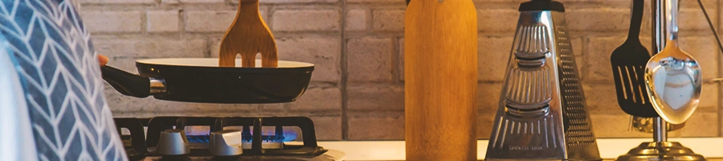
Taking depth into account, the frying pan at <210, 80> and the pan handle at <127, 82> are 15 centimetres apart.
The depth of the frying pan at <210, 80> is 162 centimetres.
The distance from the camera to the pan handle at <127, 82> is 152 centimetres.
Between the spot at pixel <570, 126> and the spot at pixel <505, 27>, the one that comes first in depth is the spot at pixel <570, 126>.
